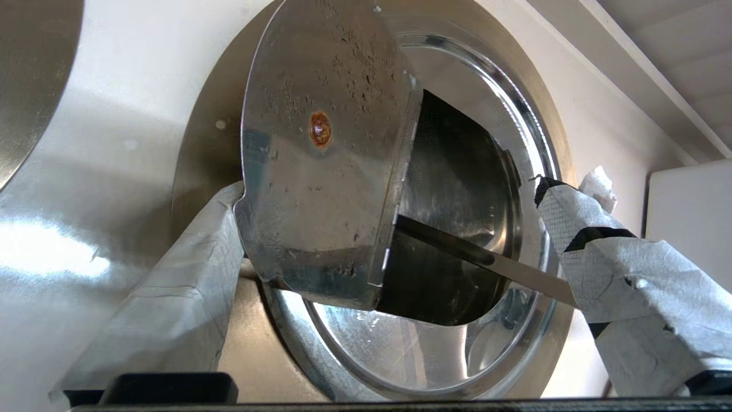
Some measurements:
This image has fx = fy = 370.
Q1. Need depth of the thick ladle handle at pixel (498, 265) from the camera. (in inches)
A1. 8.9 inches

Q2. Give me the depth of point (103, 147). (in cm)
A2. 14.1 centimeters

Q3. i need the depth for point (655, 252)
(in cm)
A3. 8.2 centimeters

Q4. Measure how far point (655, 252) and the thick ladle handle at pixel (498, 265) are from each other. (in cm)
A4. 14.8 centimeters

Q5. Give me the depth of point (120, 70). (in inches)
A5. 5.7 inches

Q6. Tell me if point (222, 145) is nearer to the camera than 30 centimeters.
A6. Yep

